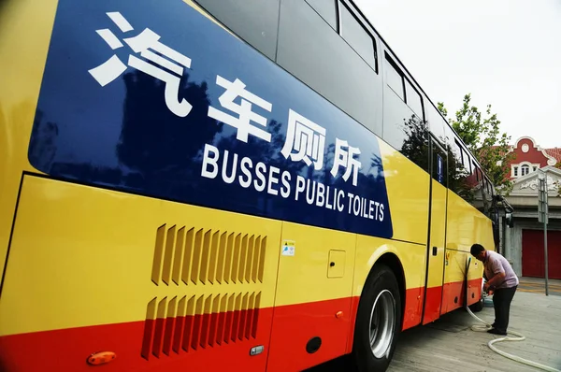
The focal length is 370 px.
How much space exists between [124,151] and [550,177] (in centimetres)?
3466

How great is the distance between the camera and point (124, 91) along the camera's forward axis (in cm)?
161

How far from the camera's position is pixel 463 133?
65.0 feet

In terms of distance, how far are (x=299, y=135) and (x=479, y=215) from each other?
23.0ft

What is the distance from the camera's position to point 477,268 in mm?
7855

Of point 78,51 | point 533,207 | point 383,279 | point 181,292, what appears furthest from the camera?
point 533,207

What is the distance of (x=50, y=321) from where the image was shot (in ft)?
4.49

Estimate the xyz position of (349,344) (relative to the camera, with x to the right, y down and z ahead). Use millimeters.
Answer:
(615, 1419, 3324)

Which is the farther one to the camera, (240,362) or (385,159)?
(385,159)

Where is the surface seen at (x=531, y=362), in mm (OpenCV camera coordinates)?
(3196, 2244, 4727)

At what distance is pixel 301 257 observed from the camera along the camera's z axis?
105 inches

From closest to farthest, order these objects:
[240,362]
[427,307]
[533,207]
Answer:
[240,362] → [427,307] → [533,207]

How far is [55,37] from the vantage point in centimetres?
139

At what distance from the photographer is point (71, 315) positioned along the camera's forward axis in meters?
1.43

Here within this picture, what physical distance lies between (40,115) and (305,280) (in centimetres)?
196

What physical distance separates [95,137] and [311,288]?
1.87m

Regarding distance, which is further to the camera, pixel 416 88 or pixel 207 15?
pixel 416 88

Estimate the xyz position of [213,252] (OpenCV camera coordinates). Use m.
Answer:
(-0.36, 0.36, 2.01)

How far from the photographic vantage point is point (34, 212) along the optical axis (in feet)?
4.36

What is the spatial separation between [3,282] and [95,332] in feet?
1.33

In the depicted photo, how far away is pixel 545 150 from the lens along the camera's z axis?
117 feet

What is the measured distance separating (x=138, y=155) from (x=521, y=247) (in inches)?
1133

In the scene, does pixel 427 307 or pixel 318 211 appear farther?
pixel 427 307
